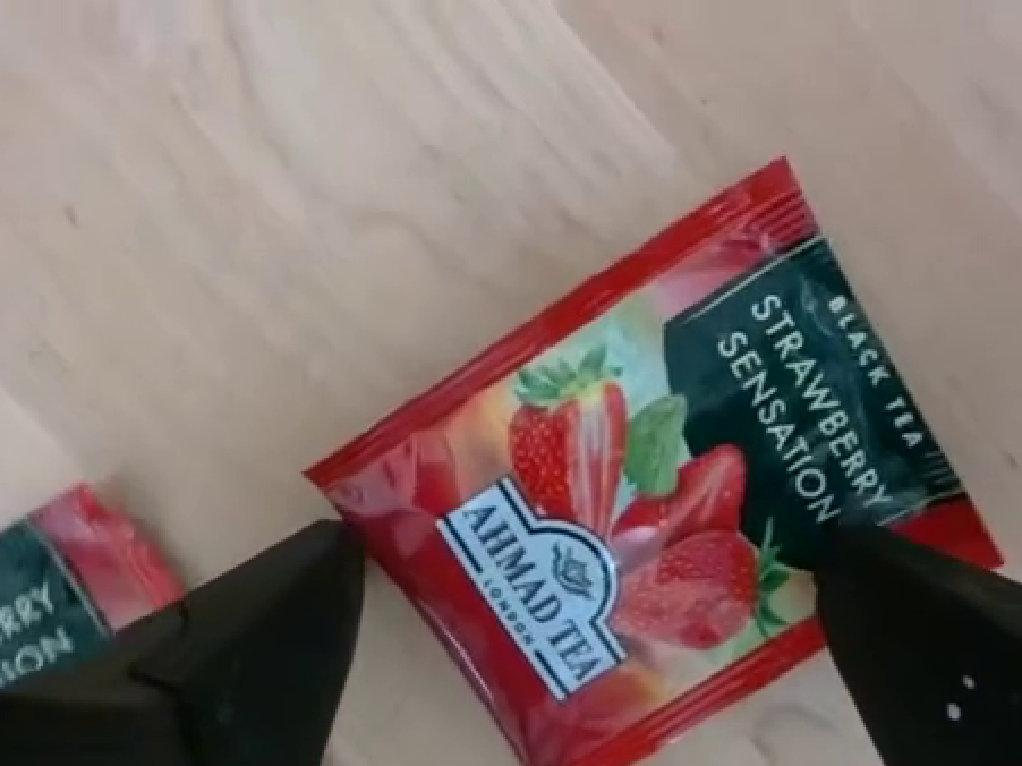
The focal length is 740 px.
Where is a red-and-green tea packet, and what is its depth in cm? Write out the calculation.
Pixel: (588, 497)
Opposite edges: (428, 621), (890, 360)
Apparent size = sqrt((890 - 428)^2 + (621 - 360)^2) = 531 px
Real size ≈ 5.8 cm
Depth = focal length * real size / apparent size = 740 * 5.8 / 531 = 8.1 cm
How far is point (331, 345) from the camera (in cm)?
8.1
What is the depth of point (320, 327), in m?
0.08
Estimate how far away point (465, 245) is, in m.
0.08
